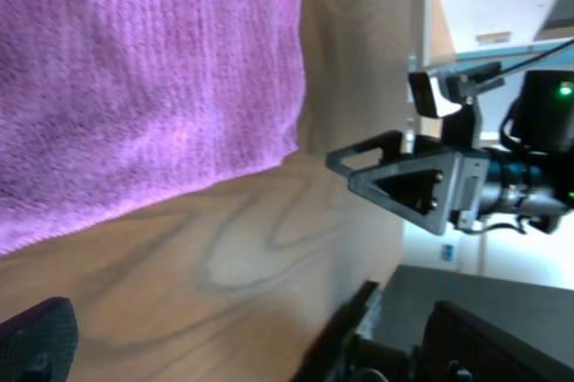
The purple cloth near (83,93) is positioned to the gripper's left.
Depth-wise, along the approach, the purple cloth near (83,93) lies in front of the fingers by 0.10 m.
